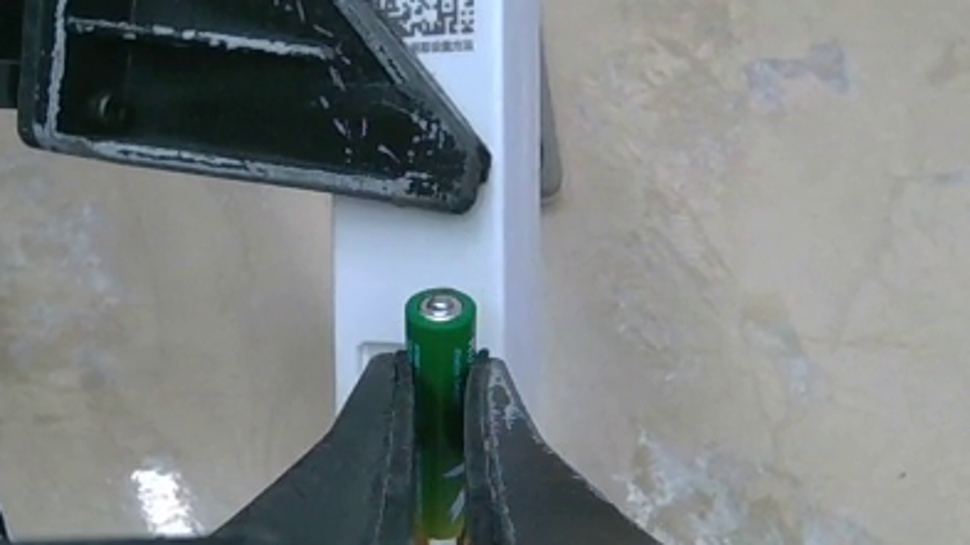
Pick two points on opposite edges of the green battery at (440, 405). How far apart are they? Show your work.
Real size ≈ 3.9 cm
Edges: (440, 289), (440, 538)
Apparent size = 538 - 289 = 249 px
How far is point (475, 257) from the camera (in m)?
0.17
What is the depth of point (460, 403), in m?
0.14
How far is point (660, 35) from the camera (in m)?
0.52
